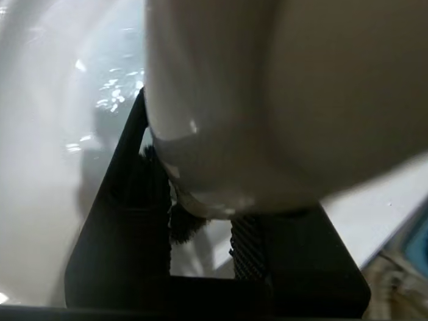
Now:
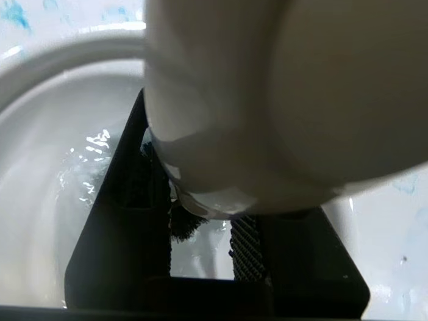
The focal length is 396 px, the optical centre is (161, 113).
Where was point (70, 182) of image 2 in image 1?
[109, 31]
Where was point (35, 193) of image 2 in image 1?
[76, 30]
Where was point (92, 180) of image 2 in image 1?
[130, 34]
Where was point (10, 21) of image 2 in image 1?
out of view
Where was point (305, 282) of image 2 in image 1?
on the gripper
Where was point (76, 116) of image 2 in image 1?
out of view
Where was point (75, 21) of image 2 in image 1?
out of view
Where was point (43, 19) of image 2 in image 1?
out of view
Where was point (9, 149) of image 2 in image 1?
out of view
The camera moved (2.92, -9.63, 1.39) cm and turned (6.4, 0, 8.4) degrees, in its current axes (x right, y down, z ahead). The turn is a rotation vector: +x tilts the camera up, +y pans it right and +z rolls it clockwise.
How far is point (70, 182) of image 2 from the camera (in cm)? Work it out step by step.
Match in image 1: (109, 31)
Lens distortion: small
Corrected for the turn = (109, 31) rotated by (-6.4, 0, -8.4) degrees = (102, 84)
Disparity in y = 84 − 182 = -98 px
Pixels from centre = 84 − 113 = -29 px
Depth = (focal length × move down − pixels from centre × move ahead) ÷ disparity = (396 × (-9.63) − (-29) × 1.39) ÷ (-98) = (-3813.48 − (-40.31)) ÷ (-98) = -3773.17 ÷ (-98) = 38.5 cm
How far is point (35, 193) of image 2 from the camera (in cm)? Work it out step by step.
Match in image 1: (76, 30)
Lens distortion: small
Corrected for the turn = (76, 30) rotated by (-6.4, 0, -8.4) degrees = (69, 88)
Disparity in y = 88 − 193 = -105 px
Pixels from centre = 88 − 113 = -25 px
Depth = (focal length × move down − pixels from centre × move ahead) ÷ disparity = (396 × (-9.63) − (-25) × 1.39) ÷ (-105) = (-3813.48 − (-34.75)) ÷ (-105) = -3778.73 ÷ (-105) = 36.0 cm
